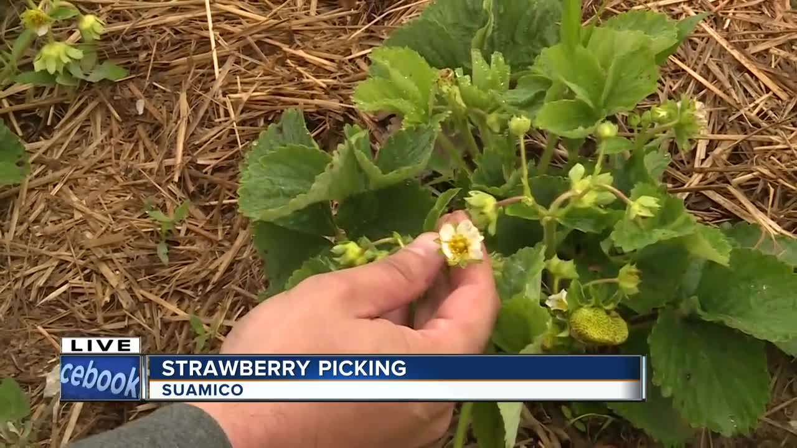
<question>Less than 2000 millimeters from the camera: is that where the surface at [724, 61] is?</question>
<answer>yes</answer>
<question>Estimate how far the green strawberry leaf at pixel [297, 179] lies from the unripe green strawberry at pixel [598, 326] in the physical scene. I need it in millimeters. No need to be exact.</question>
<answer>167 millimeters</answer>
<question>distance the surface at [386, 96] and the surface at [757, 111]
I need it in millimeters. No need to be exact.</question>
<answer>219 millimeters</answer>
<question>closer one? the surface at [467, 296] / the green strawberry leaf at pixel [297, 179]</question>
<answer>the surface at [467, 296]</answer>
